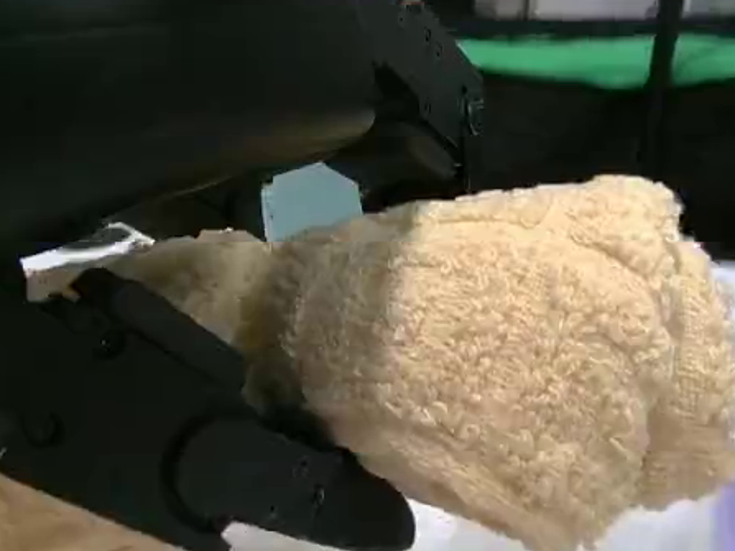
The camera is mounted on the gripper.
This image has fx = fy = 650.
* **point column 701, row 180 z-depth:** 75.4 cm
* **the green strip at column 724, row 58 ↔ point column 545, row 69 distance:** 20.2 cm
* **lens-to-green strip at column 724, row 58 distance:** 73.3 cm
* **depth of point column 610, row 101:** 77.2 cm
* **camera range to point column 545, row 50:** 86.4 cm
